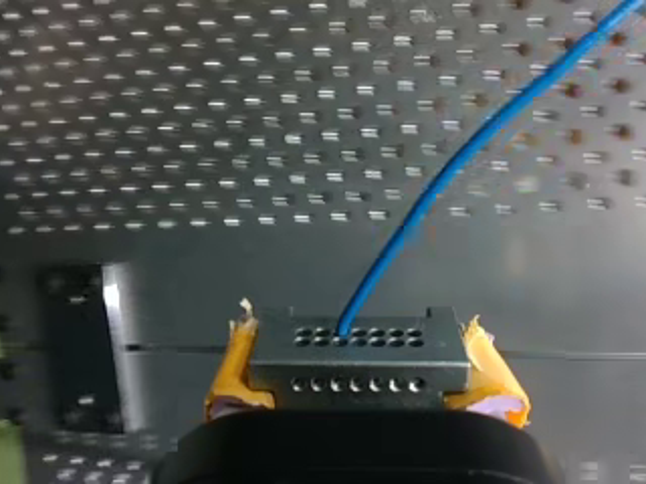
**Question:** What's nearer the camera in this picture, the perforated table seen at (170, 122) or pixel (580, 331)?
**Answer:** pixel (580, 331)

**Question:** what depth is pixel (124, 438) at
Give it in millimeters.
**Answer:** 360

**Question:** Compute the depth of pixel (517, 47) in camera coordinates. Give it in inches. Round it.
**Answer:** 11

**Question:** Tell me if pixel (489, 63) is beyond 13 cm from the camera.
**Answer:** yes

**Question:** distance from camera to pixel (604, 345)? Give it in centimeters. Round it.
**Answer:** 27

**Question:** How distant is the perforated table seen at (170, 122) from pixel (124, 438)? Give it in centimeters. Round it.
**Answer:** 19

